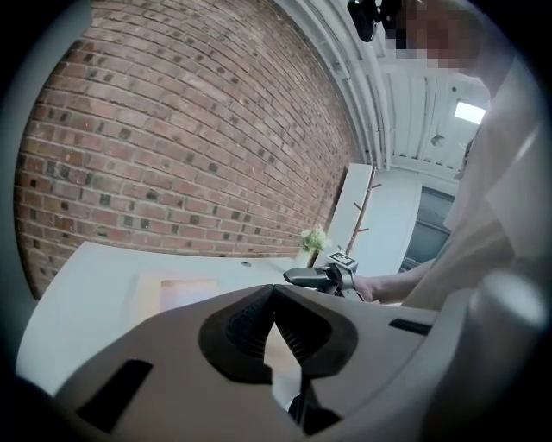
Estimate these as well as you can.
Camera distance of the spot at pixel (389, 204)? 1806 millimetres
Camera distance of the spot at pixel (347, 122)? 1199 millimetres
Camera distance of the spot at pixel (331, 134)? 1029 millimetres
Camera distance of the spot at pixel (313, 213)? 1181 millimetres
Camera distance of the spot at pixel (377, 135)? 1290 millimetres
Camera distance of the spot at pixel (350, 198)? 1287 millimetres
